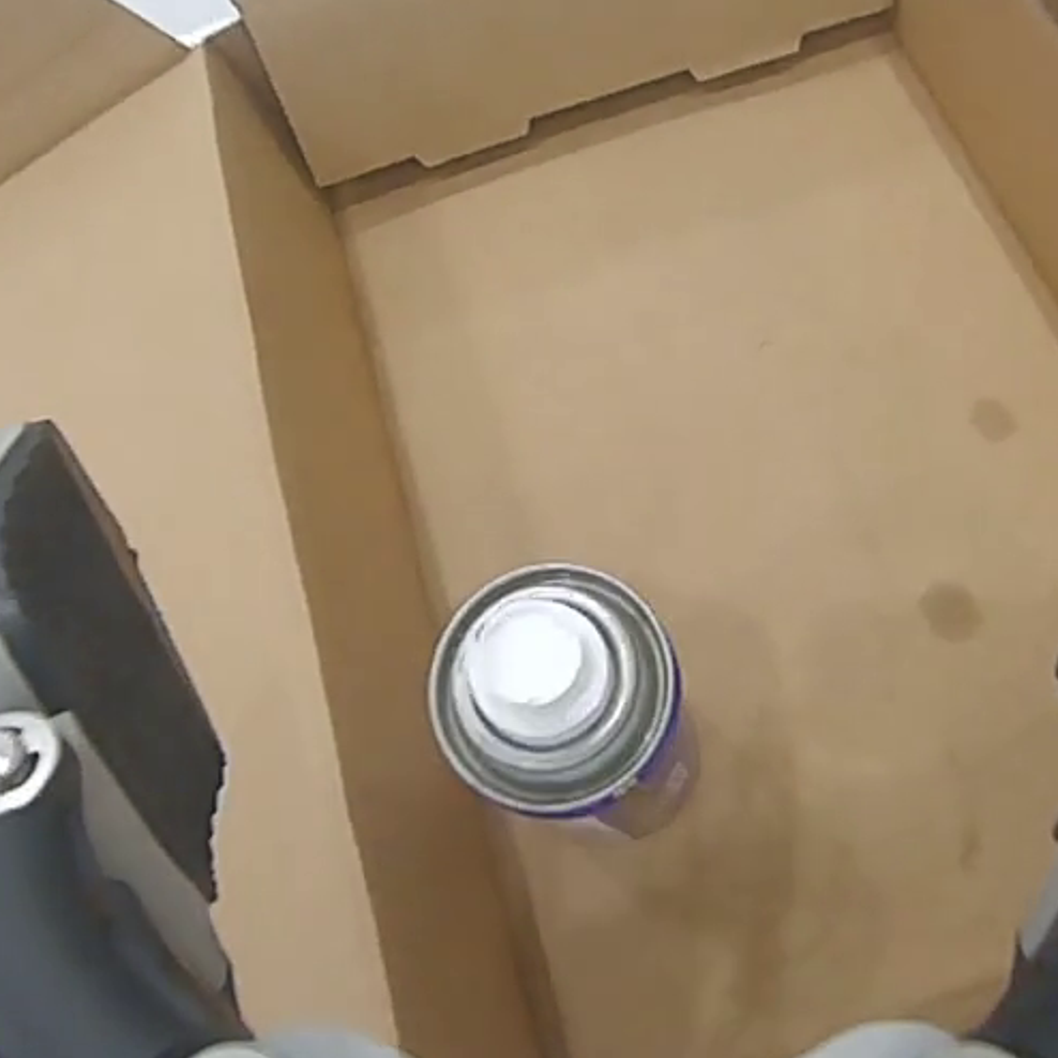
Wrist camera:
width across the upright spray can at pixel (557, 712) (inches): 1.7
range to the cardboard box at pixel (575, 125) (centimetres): 34.6
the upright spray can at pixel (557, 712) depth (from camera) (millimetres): 162
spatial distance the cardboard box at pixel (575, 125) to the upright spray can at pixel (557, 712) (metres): 0.236
